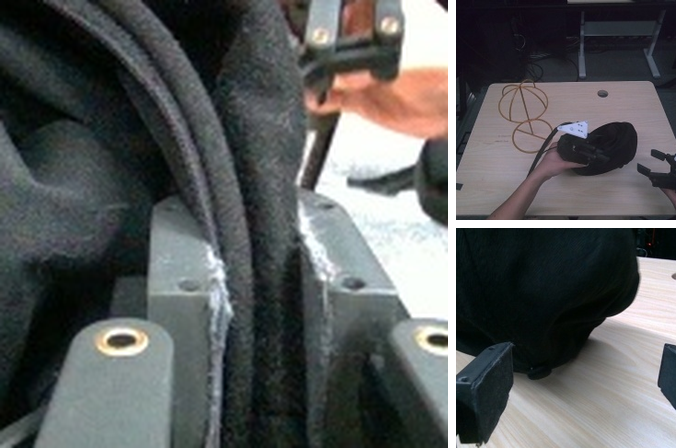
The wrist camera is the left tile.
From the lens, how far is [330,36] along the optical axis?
0.700ft

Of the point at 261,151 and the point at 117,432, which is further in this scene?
the point at 261,151

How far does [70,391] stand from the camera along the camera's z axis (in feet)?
0.210

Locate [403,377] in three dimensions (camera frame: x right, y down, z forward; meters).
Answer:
(0.019, 0.017, 0.070)

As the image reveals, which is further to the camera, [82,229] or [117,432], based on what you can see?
[82,229]

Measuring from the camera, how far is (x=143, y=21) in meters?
0.089

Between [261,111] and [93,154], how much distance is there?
0.090 feet

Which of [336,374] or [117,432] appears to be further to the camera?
[336,374]

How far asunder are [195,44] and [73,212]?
0.033 meters

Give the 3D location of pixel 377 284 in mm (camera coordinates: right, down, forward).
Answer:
(20, 8, 83)

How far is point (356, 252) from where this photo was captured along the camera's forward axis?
0.091 metres

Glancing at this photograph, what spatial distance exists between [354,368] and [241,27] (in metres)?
0.051

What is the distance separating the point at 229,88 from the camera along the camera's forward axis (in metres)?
0.095

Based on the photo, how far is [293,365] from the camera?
0.088 m

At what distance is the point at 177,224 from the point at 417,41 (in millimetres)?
248

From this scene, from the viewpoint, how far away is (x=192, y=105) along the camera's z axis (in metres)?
0.089

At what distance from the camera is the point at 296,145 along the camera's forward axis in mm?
98

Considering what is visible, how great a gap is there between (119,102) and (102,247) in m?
0.024

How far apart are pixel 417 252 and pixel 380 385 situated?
143.3 centimetres

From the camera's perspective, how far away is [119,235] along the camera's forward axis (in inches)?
3.94

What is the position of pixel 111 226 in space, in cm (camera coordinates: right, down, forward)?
(-1.8, 0.0, 9.8)
